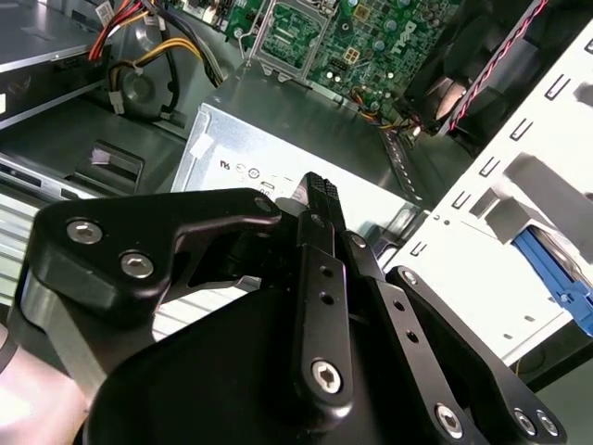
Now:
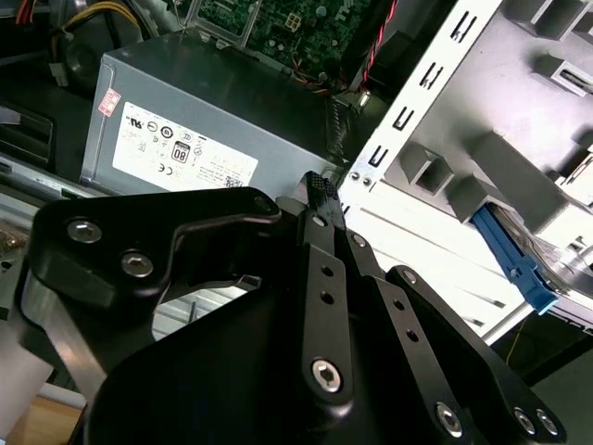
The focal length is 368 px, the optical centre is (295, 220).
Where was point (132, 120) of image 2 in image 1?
[222, 162]
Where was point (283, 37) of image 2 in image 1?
[340, 69]
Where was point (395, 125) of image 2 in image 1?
[481, 173]
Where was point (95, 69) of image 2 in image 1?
[150, 96]
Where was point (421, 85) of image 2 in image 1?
[510, 138]
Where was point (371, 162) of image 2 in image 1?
[453, 205]
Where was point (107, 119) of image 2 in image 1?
[197, 161]
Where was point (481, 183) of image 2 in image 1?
[523, 206]
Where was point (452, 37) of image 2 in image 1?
[545, 96]
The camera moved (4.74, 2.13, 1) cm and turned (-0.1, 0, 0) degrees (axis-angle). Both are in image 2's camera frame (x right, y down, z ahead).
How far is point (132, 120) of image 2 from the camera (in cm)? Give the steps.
In image 1: (222, 162)
Lens distortion: small
Corrected for the turn = (222, 162) rotated by (0.1, 0, 0) degrees = (222, 161)
Shift in x = 222 − 132 = 90 px
Pixels from centre = 222 − 295 = -73 px
Depth = (focal length × move right − pixels from centre × move ahead) / shift = (368 × 4.74 − (-73) × 1) / 90 = (1744.32 − (-73)) / 90 = 1817.32 / 90 = 20.2 cm
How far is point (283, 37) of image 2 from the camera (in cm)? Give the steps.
In image 1: (340, 69)
Lens distortion: small
Corrected for the turn = (340, 69) rotated by (0.1, 0, 0) degrees = (340, 68)
Shift in x = 340 − 283 = 57 px
Pixels from centre = 340 − 295 = 45 px
Depth = (focal length × move right − pixels from centre × move ahead) / shift = (368 × 4.74 − 45 × 1) / 57 = (1744.32 − 45) / 57 = 1699.32 / 57 = 29.8 cm
